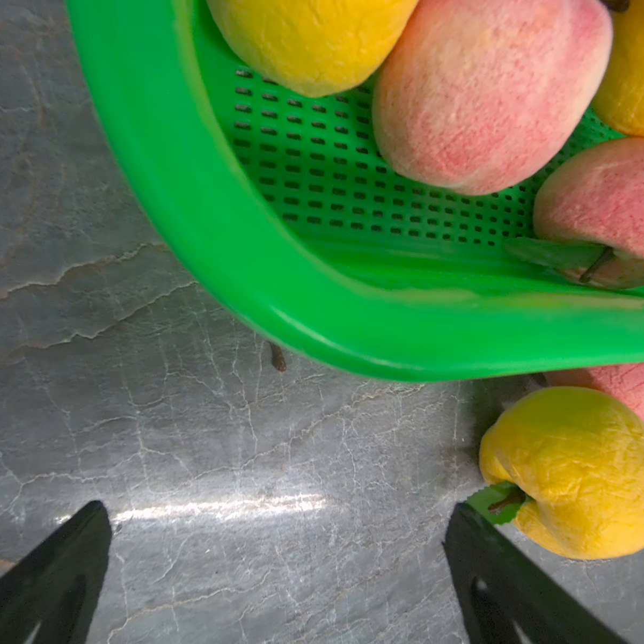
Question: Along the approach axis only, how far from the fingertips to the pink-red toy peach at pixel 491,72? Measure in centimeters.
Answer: 7.3 centimeters.

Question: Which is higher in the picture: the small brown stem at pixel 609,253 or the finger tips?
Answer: The small brown stem at pixel 609,253.

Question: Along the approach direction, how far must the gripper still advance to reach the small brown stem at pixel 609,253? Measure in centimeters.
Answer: 11.6 centimeters.

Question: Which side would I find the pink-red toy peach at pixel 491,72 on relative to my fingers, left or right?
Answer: Right.

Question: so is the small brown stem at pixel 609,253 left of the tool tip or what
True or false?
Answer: False.

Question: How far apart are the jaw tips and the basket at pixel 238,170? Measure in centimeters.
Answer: 8.2 centimeters.

